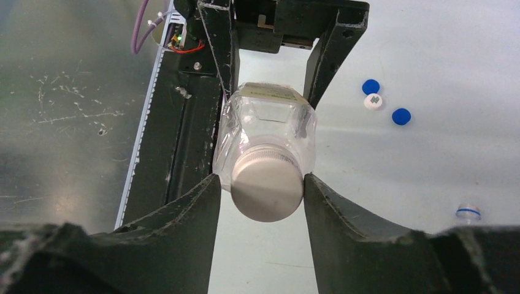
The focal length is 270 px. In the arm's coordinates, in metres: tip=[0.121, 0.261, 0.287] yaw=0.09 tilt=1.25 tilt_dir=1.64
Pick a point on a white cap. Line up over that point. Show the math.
White cap: at (266, 174)
Going straight down, the gripper lands at: (260, 179)
Offset right in the image ≈ 0.003 m
Offset up in the image ≈ -0.001 m
Image right, in the arm's axes = (cos(yaw), sin(yaw)) = (cos(0.09), sin(0.09)) = (0.996, 0.090)
Image up, in the arm's axes = (-sin(yaw), cos(yaw)) = (-0.090, 0.996)
Move = offset right · image right + offset up · image up = 0.003 · (0.996, 0.090) + (-0.001) · (-0.090, 0.996) = (0.003, -0.001) m
Goal = tip + move = (0.121, 0.261) + (0.003, -0.001) = (0.124, 0.260) m
Length of the move = √(0.003² + (-0.001)²) = 0.003 m
Lined up to begin with (within 0.02 m)? 0.003 < 0.02, so yes
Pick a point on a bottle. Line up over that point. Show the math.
Bottle: at (264, 157)
Going straight down, the gripper lands at: (260, 179)
Offset right in the image ≈ 0.002 m
Offset up in the image ≈ 0.006 m
Image right, in the arm's axes = (cos(yaw), sin(yaw)) = (cos(0.09), sin(0.09)) = (0.996, 0.090)
Image up, in the arm's axes = (-sin(yaw), cos(yaw)) = (-0.090, 0.996)
Move = offset right · image right + offset up · image up = 0.002 · (0.996, 0.090) + 0.006 · (-0.090, 0.996) = (0.001, 0.006) m
Goal = tip + move = (0.121, 0.261) + (0.001, 0.006) = (0.122, 0.267) m
Length of the move = √(0.001² + 0.006²) = 0.006 m
Lined up to begin with (within 0.02 m)? 0.006 < 0.02, so yes
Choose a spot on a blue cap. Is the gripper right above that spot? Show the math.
Blue cap: at (371, 87)
Going straight down, the gripper lands at: (260, 179)
Offset right in the image ≈ 0.221 m
Offset up in the image ≈ 0.245 m
Image right, in the arm's axes = (cos(yaw), sin(yaw)) = (cos(0.09), sin(0.09)) = (0.996, 0.090)
Image up, in the arm's axes = (-sin(yaw), cos(yaw)) = (-0.090, 0.996)
Move = offset right · image right + offset up · image up = 0.221 · (0.996, 0.090) + 0.245 · (-0.090, 0.996) = (0.198, 0.264) m
Goal = tip + move = (0.121, 0.261) + (0.198, 0.264) = (0.319, 0.525) m
Length of the move = √(0.198² + 0.264²) = 0.330 m
Lined up (within 0.02 m)? 0.330 ≥ 0.02, so no
